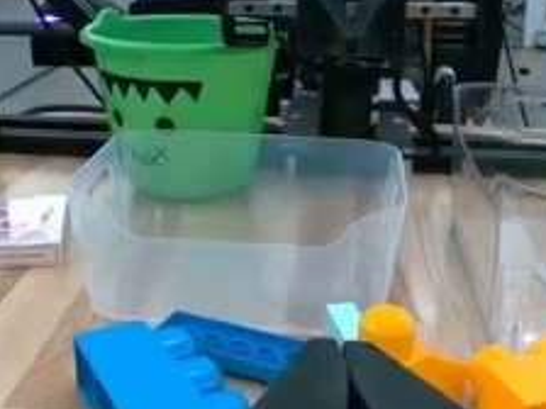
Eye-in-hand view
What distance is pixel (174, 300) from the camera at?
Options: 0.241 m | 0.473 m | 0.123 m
0.473 m
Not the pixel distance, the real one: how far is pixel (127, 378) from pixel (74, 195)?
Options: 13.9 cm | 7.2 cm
13.9 cm
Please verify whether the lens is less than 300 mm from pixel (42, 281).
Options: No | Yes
No
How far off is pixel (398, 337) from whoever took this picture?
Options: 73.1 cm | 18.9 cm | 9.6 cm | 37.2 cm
37.2 cm
